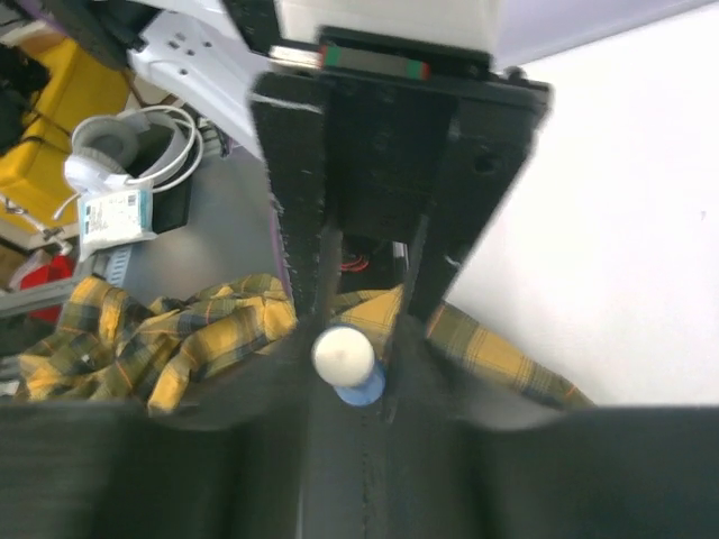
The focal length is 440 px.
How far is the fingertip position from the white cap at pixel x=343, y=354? I estimate 1.7in.
